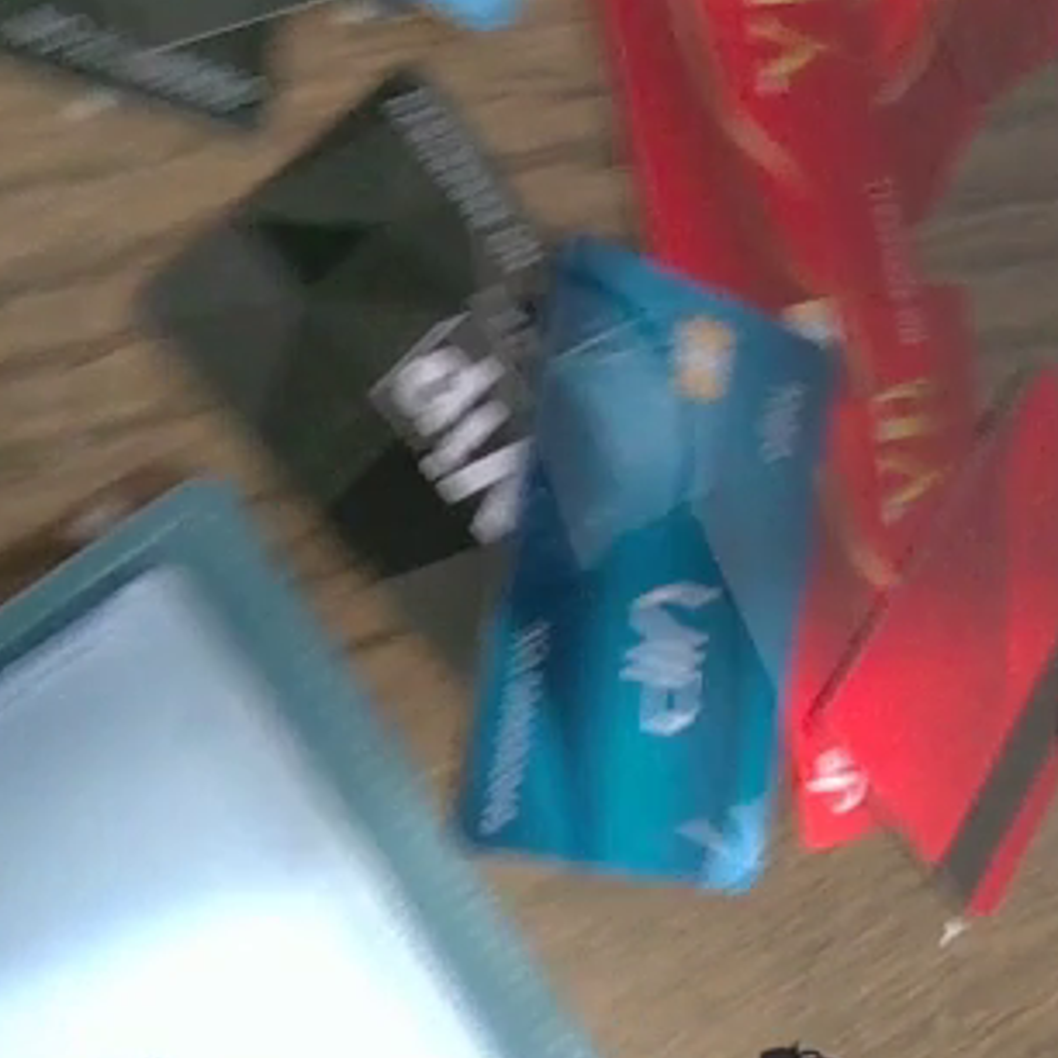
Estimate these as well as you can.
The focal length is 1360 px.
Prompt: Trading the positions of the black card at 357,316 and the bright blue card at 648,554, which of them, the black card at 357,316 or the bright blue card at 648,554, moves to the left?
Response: the bright blue card

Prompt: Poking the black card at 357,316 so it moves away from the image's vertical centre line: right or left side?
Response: right

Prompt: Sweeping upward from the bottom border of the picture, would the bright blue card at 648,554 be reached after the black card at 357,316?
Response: no

